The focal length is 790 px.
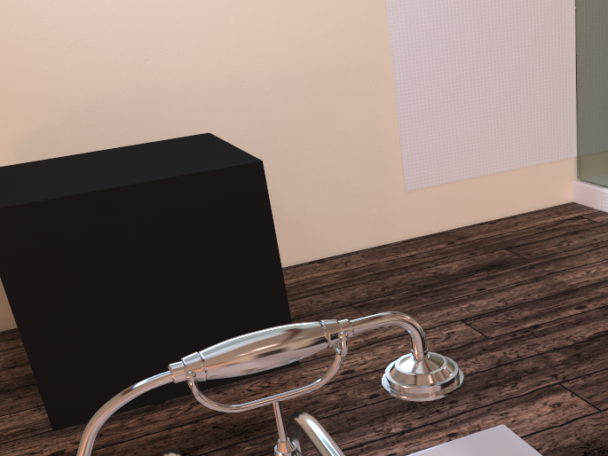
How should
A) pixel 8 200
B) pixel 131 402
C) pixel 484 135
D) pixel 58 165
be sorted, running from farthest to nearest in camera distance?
pixel 484 135, pixel 58 165, pixel 131 402, pixel 8 200

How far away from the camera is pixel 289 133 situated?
12.4ft

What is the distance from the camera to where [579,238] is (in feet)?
12.5

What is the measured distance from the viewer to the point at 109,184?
8.29 feet

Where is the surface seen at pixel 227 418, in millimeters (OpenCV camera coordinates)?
(-250, 625, 2569)

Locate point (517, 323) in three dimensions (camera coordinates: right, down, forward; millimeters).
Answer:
(819, 366, 2963)

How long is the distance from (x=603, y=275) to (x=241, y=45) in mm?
1894

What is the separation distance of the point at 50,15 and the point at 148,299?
4.65 feet

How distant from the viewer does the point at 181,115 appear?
11.8 ft

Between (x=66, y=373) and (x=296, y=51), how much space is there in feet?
6.08

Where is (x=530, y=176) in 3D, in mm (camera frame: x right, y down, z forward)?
(1249, -288, 4293)

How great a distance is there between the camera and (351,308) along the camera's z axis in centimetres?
333

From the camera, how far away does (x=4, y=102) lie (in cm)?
337

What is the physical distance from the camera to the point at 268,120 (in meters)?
3.74

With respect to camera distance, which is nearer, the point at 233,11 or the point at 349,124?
the point at 233,11

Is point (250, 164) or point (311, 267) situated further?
point (311, 267)

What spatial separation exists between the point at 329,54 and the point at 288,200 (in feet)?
2.36

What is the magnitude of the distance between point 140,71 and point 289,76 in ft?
2.21

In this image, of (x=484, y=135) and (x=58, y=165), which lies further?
(x=484, y=135)

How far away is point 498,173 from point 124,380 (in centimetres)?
241

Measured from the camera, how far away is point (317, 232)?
397 centimetres

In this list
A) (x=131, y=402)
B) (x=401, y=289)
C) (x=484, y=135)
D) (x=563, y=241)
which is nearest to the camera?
(x=131, y=402)

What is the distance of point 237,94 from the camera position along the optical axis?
144 inches
